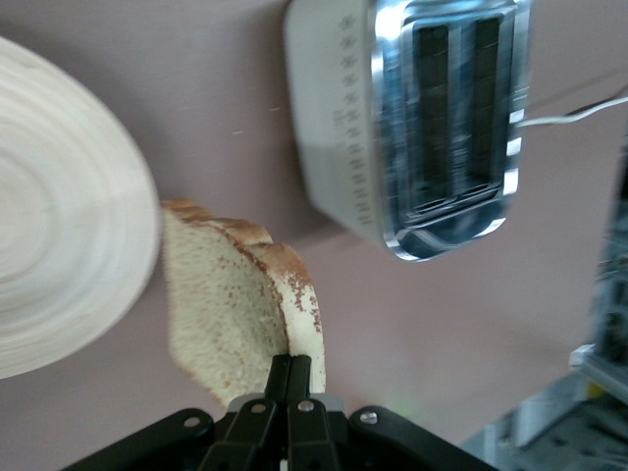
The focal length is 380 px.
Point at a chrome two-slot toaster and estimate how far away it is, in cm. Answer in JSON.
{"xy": [408, 90], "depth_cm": 27.7}
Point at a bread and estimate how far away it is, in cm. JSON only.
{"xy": [242, 306], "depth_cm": 18.1}
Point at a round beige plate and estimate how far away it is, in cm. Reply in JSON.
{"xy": [79, 208], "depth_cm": 33.5}
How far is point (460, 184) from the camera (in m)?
0.33
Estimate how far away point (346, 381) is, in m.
0.62
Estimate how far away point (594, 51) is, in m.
0.61
